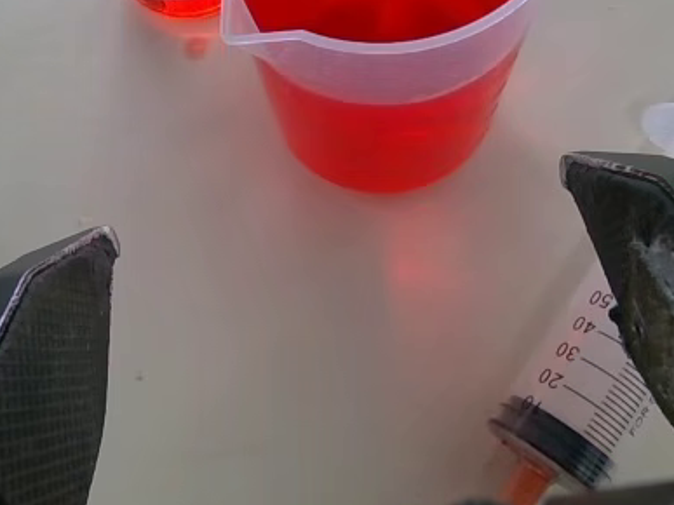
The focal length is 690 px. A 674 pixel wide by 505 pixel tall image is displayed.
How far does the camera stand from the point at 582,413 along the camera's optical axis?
0.199 metres

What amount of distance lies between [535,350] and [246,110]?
128 mm

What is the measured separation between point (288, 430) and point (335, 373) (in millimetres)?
23

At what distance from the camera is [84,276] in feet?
0.284

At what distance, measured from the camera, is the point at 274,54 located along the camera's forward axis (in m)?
0.167

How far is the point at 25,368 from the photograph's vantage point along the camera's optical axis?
69 mm

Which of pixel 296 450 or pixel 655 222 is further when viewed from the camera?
pixel 296 450

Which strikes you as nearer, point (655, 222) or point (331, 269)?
point (655, 222)

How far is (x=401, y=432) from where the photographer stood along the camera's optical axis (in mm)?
216

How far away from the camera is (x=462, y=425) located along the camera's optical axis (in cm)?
21.5

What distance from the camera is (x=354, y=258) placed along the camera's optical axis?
23.2 centimetres

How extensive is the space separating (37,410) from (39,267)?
16 mm

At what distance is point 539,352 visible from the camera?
0.220 meters

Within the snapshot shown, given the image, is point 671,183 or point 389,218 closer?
point 671,183

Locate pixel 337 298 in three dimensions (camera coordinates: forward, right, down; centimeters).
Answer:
(22.9, 0.0, 1.5)

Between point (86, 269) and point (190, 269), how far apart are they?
0.478 ft

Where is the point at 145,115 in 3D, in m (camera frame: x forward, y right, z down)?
(0.250, -0.072, -0.051)

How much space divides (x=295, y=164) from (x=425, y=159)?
4.8 centimetres

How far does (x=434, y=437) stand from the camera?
0.705 ft

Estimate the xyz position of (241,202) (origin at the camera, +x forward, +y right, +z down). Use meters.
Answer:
(0.239, -0.034, -0.017)

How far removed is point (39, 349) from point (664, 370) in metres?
0.069
